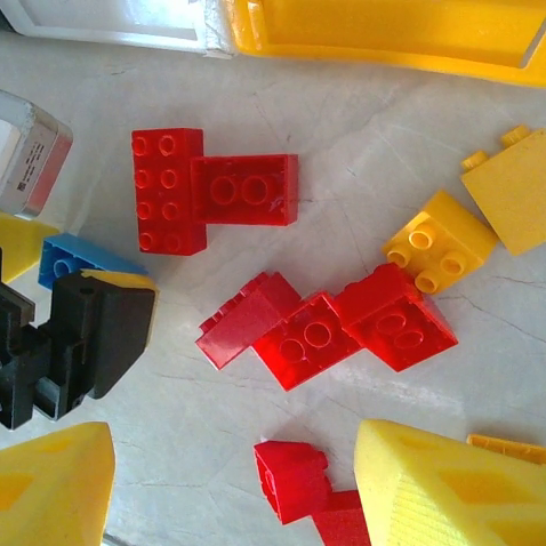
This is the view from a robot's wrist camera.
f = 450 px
Question: If x-coordinates increased from the right edge toward the left edge, would the blue brick at 69,254 have a lower x-coordinate than the red lego at 237,189?
Answer: no

Question: Drawing a vertical line through the red lego at 237,189, how many of the yellow lego at 526,189 and the red lego at 237,189 lie strictly to its left in the picture: none or one?
Answer: none

Question: Scanning the gripper right-to-left across the camera view, does it line up with the yellow lego at 526,189 after or before crossing where it is now?
Answer: before

Question: Would turning the camera to the right make the blue brick at 69,254 drift toward the edge of the frame?
Answer: yes

